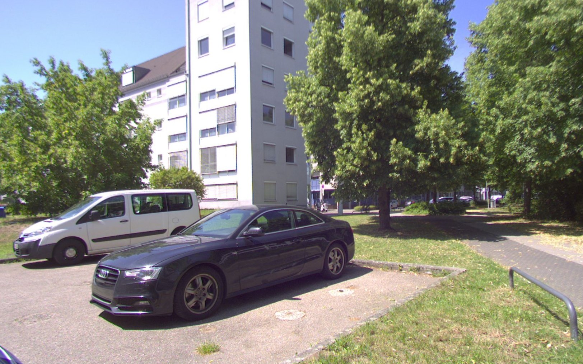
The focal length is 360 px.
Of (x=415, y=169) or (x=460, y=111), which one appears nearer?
(x=415, y=169)

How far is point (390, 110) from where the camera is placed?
1228cm

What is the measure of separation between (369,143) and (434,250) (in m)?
4.50

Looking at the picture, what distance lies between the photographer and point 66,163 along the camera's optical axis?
16515mm

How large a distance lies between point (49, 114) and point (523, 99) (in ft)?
72.7

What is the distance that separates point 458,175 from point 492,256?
4065 millimetres

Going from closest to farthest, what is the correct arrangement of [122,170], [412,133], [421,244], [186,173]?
[421,244] → [412,133] → [122,170] → [186,173]

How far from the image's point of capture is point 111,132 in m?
16.2

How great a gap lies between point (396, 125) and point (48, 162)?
15.0 meters

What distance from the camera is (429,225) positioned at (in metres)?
18.3

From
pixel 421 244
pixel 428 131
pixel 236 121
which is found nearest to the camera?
pixel 421 244

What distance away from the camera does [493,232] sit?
13739 millimetres

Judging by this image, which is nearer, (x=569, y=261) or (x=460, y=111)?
(x=569, y=261)

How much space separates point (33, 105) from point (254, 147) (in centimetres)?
1411

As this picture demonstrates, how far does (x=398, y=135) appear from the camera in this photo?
1279cm

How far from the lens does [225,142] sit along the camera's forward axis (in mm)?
29194

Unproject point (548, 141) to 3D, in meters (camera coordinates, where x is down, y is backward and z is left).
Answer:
(-1.29, -11.65, -8.48)

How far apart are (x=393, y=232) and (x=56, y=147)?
15574mm

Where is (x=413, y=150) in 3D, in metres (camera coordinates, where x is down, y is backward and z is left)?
(-1.02, -12.02, -4.14)

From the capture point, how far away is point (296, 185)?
31569mm

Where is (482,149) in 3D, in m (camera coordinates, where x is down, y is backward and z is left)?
(-1.13, -12.85, -6.92)

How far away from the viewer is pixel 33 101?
20237mm

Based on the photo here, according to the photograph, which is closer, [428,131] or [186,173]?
[428,131]
